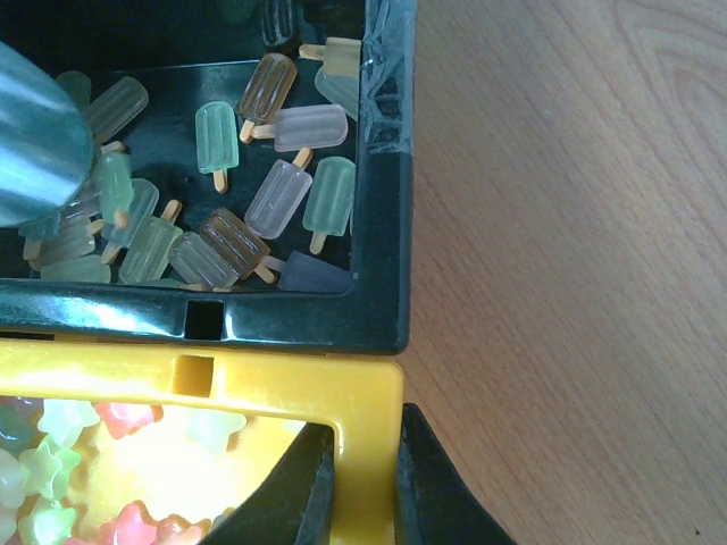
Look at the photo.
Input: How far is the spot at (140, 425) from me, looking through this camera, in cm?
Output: 11.9cm
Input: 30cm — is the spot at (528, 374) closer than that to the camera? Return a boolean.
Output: true
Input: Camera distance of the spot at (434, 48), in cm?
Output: 16.3cm
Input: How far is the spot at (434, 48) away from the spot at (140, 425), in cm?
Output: 15.7cm
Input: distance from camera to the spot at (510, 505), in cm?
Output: 13.2cm
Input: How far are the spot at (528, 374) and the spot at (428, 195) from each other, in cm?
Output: 6.7cm
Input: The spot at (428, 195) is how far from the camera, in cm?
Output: 15.3cm
